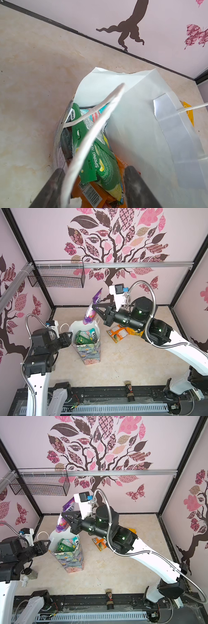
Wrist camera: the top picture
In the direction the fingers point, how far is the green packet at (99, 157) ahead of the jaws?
Around 3.7 inches to go.
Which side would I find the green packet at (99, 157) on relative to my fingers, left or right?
From what I can see, right.
